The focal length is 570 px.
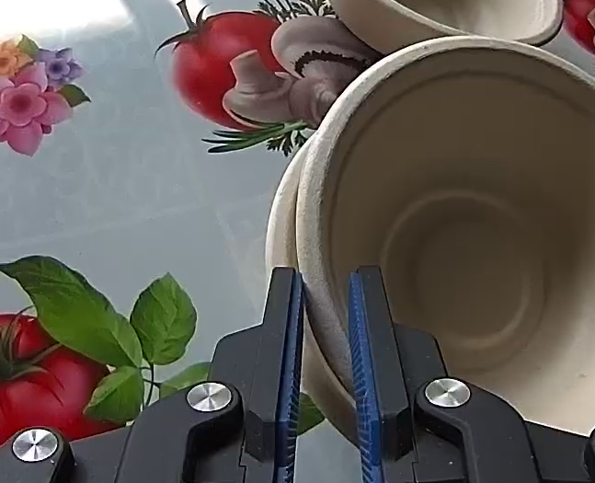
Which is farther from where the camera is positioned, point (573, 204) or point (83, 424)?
point (573, 204)

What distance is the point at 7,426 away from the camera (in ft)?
0.498

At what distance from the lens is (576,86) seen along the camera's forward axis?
0.162 metres

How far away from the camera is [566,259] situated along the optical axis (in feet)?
0.603

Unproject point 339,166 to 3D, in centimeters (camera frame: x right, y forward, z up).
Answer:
(1.1, 14.4, 1.9)

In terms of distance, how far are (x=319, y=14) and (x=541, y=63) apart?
12.9 centimetres

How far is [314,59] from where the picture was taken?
0.244 metres

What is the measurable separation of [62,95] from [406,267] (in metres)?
0.144

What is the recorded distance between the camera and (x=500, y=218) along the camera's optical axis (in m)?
0.190

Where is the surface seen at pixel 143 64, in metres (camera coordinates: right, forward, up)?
(-0.064, 0.219, 0.071)

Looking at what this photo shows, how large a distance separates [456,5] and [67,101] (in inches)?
8.05

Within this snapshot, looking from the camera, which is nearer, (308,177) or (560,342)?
(308,177)

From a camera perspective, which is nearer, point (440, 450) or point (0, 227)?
point (440, 450)

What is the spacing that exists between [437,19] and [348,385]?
0.217m

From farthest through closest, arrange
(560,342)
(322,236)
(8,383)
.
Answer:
(560,342) > (8,383) > (322,236)

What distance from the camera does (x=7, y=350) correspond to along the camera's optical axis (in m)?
0.161

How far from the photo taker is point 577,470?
2.80 inches

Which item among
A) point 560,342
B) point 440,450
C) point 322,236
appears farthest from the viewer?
point 560,342

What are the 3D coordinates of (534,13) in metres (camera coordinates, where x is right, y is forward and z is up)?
(0.114, 0.238, 0.106)

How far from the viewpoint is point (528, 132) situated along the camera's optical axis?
0.175 meters

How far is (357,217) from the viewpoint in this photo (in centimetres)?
16.2

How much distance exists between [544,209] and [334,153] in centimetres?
9.1

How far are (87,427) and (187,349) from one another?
41 millimetres
